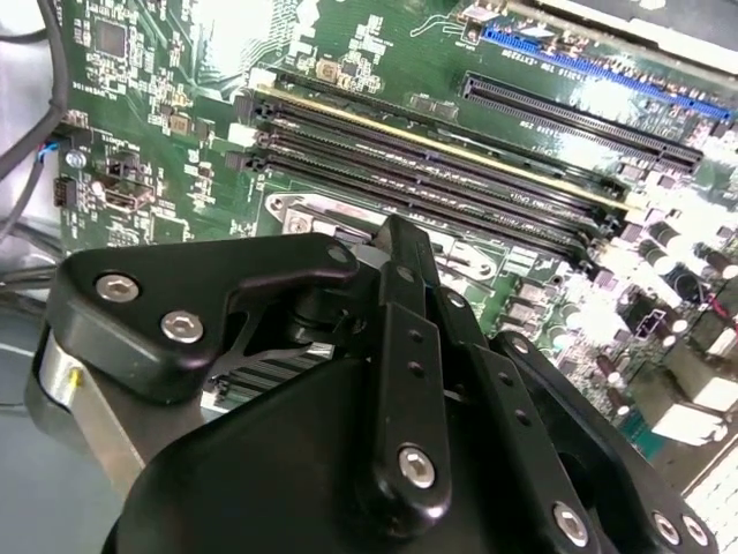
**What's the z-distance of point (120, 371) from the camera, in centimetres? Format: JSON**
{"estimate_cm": 6.8}

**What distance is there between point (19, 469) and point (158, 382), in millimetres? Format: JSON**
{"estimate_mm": 182}

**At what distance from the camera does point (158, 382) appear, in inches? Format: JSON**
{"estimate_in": 2.7}

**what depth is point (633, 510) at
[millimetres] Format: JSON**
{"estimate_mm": 79}

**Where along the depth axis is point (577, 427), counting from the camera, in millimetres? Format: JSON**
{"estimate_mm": 98}

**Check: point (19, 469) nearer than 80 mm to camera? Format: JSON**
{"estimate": false}

